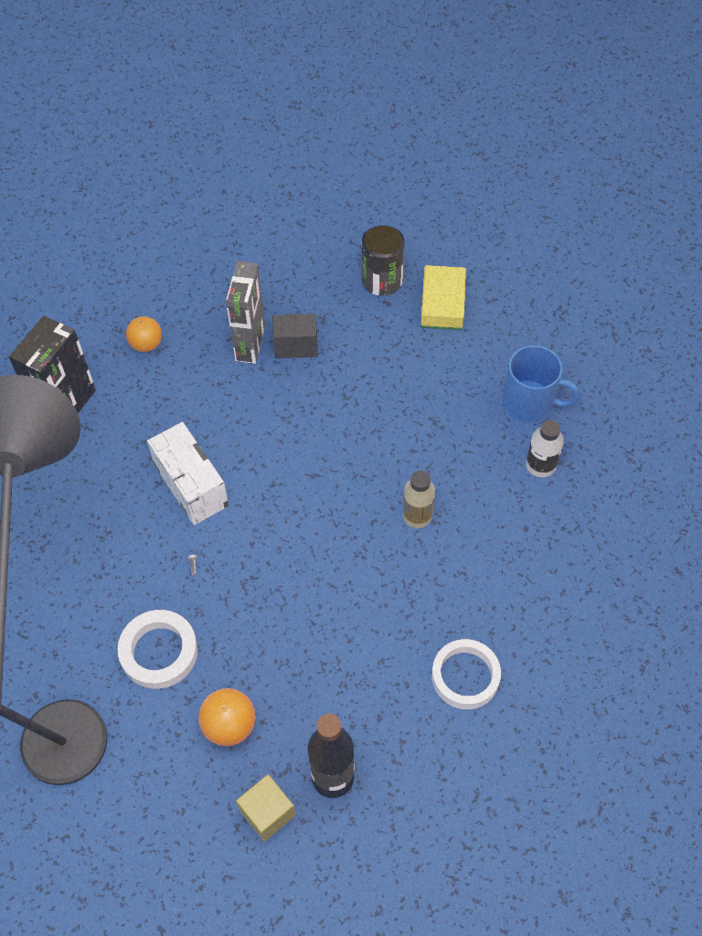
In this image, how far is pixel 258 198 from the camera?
2179 millimetres

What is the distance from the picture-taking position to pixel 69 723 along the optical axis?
1646mm

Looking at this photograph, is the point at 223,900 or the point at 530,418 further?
the point at 530,418

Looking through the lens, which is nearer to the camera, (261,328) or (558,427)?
(558,427)

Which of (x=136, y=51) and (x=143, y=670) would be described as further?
(x=136, y=51)

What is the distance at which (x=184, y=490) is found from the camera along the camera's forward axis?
5.800ft

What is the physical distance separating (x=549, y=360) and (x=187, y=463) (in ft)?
2.007

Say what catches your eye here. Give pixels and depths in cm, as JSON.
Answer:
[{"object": "bottle", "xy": [419, 500], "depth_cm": 174.8}, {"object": "cube", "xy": [266, 807], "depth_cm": 154.5}]

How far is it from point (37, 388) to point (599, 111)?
138.0 centimetres

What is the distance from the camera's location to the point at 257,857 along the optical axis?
1567mm

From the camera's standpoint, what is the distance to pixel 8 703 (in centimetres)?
168.0

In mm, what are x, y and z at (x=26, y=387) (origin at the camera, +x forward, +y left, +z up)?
(1423, 401, 100)

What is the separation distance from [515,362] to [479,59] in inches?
32.29

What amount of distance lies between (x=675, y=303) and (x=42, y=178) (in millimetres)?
1210

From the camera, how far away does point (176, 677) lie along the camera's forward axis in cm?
167.9

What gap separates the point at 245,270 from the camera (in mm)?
1876

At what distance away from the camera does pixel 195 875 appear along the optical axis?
1556 mm

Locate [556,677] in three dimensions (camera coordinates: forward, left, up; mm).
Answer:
(1694, -302, -309)
